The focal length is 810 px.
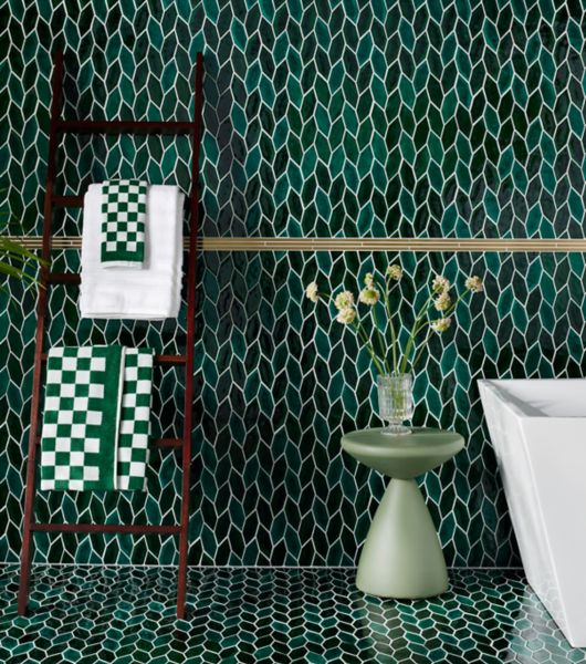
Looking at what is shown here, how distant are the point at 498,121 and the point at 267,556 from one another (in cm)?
213

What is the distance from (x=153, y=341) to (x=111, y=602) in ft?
3.53

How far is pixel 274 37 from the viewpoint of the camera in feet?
11.6

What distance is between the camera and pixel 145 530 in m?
3.06

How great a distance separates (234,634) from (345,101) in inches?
87.5

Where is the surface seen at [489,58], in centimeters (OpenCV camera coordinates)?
(86, -119, 354)

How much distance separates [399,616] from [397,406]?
793 millimetres

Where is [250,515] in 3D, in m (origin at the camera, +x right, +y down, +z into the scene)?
(-0.18, 0.79, 3.50)

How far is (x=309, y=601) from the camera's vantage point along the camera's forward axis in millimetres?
3066

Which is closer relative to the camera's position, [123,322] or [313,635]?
[313,635]

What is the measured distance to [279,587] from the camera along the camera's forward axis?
323 centimetres

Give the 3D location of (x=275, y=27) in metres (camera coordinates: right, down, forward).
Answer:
(-0.07, -1.33, 3.54)

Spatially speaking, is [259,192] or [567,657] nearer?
[567,657]

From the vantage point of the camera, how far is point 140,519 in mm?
3480

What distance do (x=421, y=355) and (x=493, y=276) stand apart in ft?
1.52

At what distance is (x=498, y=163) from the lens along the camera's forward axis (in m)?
3.53

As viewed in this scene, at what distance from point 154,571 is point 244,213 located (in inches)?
61.9

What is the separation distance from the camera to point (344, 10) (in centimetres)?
354

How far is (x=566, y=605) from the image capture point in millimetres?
2590

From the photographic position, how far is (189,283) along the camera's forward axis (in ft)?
10.7
